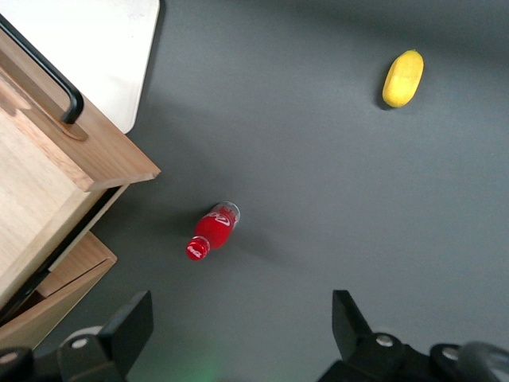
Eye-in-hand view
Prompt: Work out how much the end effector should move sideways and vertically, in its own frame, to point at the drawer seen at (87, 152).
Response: Left: 14.4 centimeters; up: 7.2 centimeters

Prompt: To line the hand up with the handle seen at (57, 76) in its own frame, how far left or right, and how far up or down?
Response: Left: 16.9 centimeters; up: 13.9 centimeters

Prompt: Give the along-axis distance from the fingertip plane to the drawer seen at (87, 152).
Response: ~12.8 centimeters

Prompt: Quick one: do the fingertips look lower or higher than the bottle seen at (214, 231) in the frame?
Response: Lower

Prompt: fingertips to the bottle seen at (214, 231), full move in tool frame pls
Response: Left: 5.7 centimeters; down: 4.4 centimeters; forward: 29.6 centimeters

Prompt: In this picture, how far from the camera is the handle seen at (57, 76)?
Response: ~26.9 centimeters

